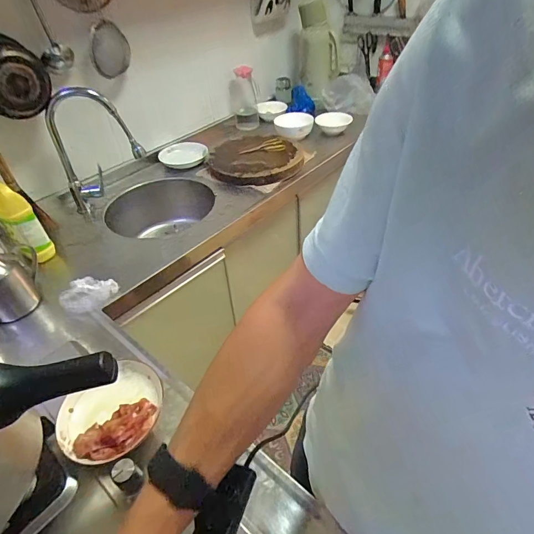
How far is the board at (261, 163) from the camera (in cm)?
136.6
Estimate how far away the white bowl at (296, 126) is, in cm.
149.5
